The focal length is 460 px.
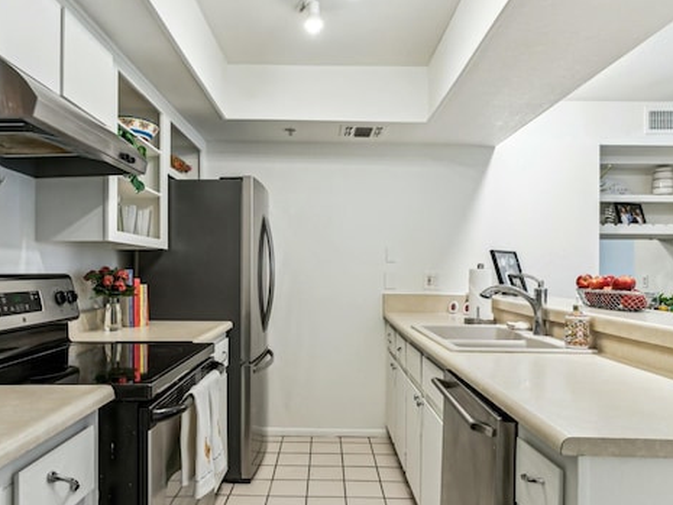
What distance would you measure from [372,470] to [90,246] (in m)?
2.06

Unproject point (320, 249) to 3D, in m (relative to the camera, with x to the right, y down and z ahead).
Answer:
(-0.12, -0.02, 3.50)

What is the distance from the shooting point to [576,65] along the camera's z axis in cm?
216

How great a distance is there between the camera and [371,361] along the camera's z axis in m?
3.48

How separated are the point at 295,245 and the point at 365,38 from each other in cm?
148

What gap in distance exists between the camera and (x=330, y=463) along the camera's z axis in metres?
2.90

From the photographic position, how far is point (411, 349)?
245 cm

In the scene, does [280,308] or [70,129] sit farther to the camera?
[280,308]

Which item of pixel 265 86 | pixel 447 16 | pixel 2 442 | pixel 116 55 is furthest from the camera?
pixel 265 86

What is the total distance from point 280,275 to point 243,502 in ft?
5.20

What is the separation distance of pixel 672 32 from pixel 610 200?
140 centimetres

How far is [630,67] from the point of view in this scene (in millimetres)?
3111

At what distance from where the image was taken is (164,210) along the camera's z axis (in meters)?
2.54

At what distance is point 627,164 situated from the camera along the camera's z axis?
395cm

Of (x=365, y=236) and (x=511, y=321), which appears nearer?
(x=511, y=321)

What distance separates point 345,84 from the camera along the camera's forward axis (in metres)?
3.04

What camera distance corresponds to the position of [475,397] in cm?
136

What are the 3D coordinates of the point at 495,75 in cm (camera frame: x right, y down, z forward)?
(75, -84, 228)

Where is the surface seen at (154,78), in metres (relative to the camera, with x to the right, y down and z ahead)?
(-0.93, -0.87, 2.36)

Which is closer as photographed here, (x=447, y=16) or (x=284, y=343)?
(x=447, y=16)

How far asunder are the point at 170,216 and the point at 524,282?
252cm

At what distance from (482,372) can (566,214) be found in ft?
8.59

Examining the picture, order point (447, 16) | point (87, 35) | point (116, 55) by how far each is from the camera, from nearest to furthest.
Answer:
point (87, 35)
point (116, 55)
point (447, 16)
